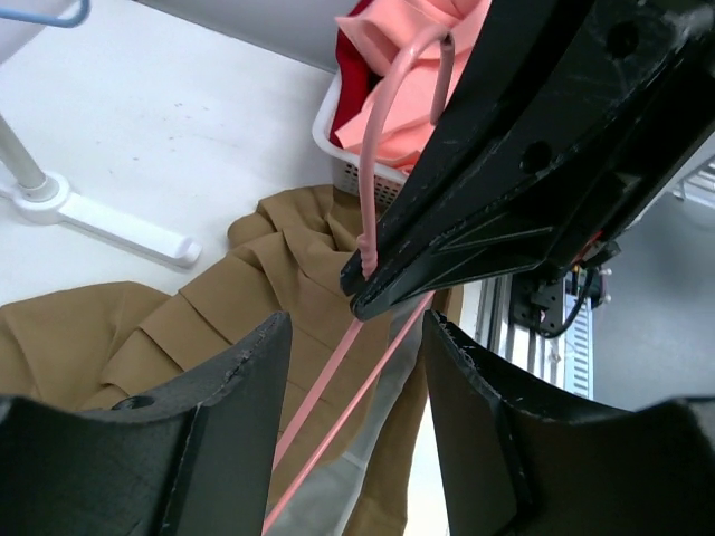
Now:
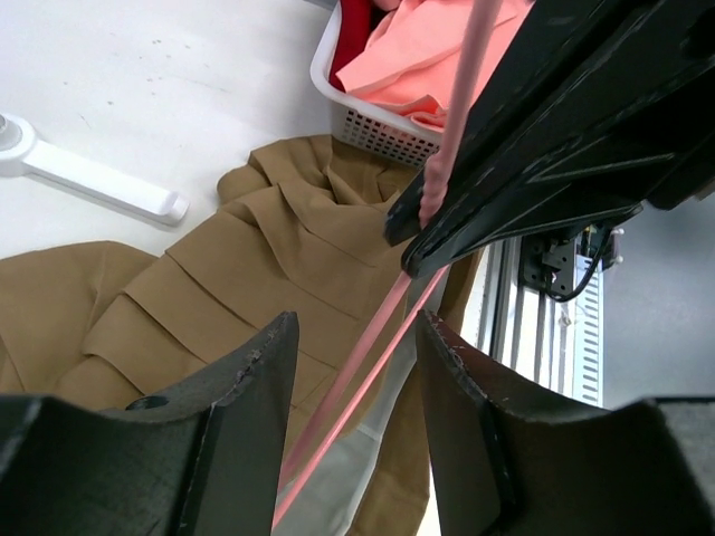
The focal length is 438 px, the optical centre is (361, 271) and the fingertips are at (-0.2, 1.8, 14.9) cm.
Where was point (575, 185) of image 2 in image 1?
[491, 249]
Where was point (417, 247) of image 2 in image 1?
[360, 297]
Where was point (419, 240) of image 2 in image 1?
[361, 292]
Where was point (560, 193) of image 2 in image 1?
[479, 255]
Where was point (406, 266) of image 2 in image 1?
[353, 311]
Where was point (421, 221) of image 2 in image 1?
[365, 278]
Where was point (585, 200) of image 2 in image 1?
[500, 259]
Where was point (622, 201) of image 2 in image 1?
[530, 260]
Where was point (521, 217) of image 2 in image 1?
[447, 273]
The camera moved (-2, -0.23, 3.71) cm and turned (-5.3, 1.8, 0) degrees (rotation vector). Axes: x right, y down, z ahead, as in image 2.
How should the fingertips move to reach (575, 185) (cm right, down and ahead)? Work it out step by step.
Same point in image 1: (491, 249)
Lens distortion: small
Without the rotation = (491, 249) rotated by (5.3, -1.8, 0) degrees = (477, 208)
Shift in x = 477 - 575 = -98 px
Pixels from centre = 477 - 361 = 116 px
Depth = (focal length × move right - pixels from centre × move ahead) / shift = (438 × (-2) - 116 × 3.71) / (-98) = (-876 - 430.36) / (-98) = -1306.36 / (-98) = 13.3 cm
Right of the camera = (x - centre x) × depth / focal length = (575 - 361) × 13.3 / 438 = 6.5 cm
Down from the camera = (y - centre y) × depth / focal length = (185 - 271) × 13.3 / 438 = -2.6 cm
From the fingertips = (right, down, depth) - fingertips = (6.5, -2.6, 13.3) - (-0.2, 1.8, 14.9) = (6.7, -4.4, -1.6) cm
If I closed now, would that point be between the fingertips? no
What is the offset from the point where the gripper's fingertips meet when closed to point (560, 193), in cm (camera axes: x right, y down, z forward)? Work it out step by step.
Same point in image 1: (479, 255)
Lens distortion: small
Without the rotation = (479, 255) rotated by (5.3, -1.8, 0) degrees = (465, 214)
Shift in x = 465 - 560 = -95 px
Pixels from centre = 465 - 361 = 104 px
Depth = (focal length × move right - pixels from centre × move ahead) / shift = (438 × (-2) - 104 × 3.71) / (-95) = (-876 - 385.84) / (-95) = -1261.84 / (-95) = 13.3 cm
Right of the camera = (x - centre x) × depth / focal length = (560 - 361) × 13.3 / 438 = 6.0 cm
Down from the camera = (y - centre y) × depth / focal length = (193 - 271) × 13.3 / 438 = -2.4 cm
From the fingertips = (right, down, depth) - fingertips = (6.0, -2.4, 13.3) - (-0.2, 1.8, 14.9) = (6.2, -4.2, -1.6) cm
If I closed now, would that point be between the fingertips? no
